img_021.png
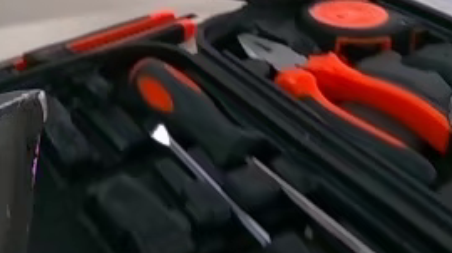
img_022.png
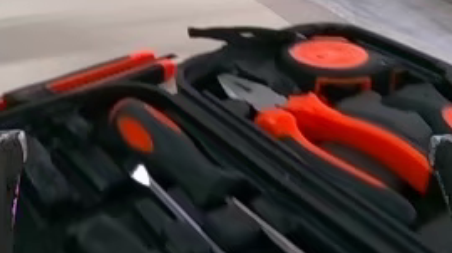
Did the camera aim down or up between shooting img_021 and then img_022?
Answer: up
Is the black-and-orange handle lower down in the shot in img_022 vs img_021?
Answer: yes
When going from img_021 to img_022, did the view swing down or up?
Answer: up
